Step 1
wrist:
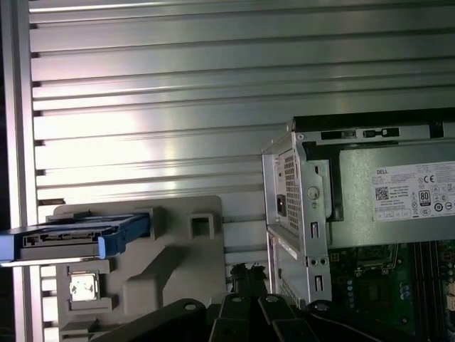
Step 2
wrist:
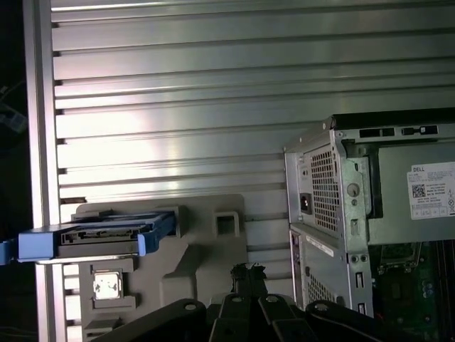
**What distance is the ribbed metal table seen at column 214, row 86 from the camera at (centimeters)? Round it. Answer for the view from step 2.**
38 cm

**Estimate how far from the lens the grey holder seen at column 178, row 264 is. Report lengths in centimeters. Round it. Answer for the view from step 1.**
36 cm

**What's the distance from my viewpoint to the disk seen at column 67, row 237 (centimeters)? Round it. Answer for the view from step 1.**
22 cm

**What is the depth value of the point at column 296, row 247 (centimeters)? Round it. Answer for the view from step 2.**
34 cm

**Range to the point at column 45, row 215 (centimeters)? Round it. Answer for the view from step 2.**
37 cm

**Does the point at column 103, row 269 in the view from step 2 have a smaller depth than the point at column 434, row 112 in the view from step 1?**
No

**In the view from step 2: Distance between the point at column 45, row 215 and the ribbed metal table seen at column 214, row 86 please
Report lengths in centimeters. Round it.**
28 cm

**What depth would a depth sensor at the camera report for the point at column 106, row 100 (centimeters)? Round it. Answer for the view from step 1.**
38 cm

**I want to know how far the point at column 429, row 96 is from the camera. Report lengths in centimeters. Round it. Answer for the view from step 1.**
38 cm

